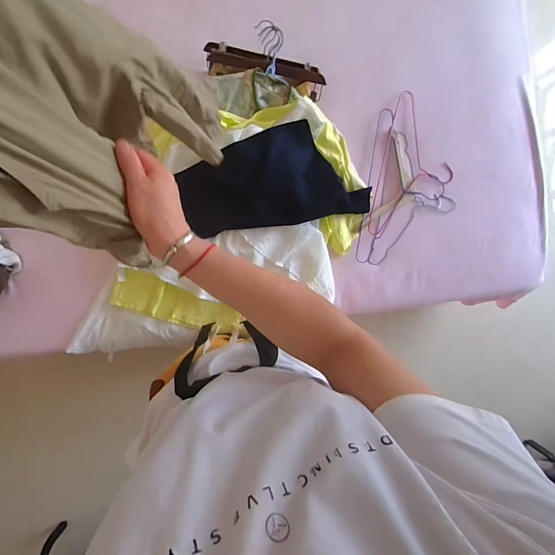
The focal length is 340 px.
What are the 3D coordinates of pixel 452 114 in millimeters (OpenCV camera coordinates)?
(489, -458, 951)

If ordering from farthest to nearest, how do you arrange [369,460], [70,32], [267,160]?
1. [267,160]
2. [70,32]
3. [369,460]

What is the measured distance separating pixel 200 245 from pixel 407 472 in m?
0.262

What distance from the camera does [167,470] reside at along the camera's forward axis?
0.266 metres

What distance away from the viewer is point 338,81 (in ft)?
3.145

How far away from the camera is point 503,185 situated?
940 mm

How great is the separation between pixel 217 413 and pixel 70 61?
0.342 m

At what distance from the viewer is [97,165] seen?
31.2cm

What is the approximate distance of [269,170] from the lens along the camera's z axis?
0.848 metres

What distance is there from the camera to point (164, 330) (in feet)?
3.043

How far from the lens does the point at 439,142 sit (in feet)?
3.158

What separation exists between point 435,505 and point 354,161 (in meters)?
0.906

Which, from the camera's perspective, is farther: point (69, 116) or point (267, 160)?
point (267, 160)

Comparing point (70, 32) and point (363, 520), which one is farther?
point (70, 32)

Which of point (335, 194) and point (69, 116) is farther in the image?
point (335, 194)

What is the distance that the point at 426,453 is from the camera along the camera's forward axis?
0.801ft

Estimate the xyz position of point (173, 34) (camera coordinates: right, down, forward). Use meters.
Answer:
(-0.298, -0.695, 0.955)

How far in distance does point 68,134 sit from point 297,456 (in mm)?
324

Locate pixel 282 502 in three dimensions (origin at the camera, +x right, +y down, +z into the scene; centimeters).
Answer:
(0.3, 15.3, 23.0)

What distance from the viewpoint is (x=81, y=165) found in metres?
0.287

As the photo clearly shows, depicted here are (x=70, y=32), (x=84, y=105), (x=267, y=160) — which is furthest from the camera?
(x=267, y=160)

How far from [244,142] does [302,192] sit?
0.628 feet

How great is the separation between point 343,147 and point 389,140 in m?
0.133
